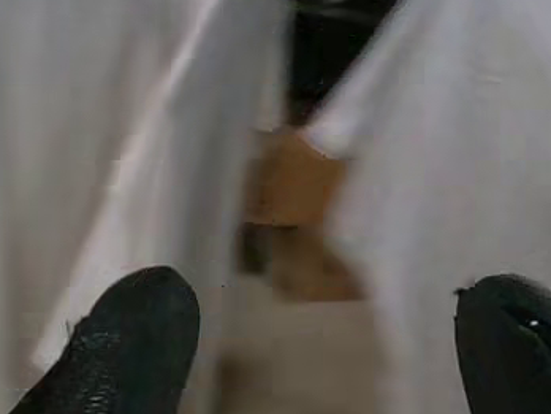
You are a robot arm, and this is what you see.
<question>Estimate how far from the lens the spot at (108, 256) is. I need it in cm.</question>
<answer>54.4</answer>
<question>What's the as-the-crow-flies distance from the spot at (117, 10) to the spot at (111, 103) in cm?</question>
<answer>7.0</answer>
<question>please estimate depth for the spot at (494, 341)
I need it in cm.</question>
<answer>8.5</answer>
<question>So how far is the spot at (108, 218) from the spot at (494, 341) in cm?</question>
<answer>48.7</answer>
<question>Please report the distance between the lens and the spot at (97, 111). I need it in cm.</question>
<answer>50.7</answer>
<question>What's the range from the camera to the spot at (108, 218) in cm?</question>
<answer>54.1</answer>
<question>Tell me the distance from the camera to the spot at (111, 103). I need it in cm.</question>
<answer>51.0</answer>
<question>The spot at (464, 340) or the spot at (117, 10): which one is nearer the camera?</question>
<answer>spot at (464, 340)</answer>
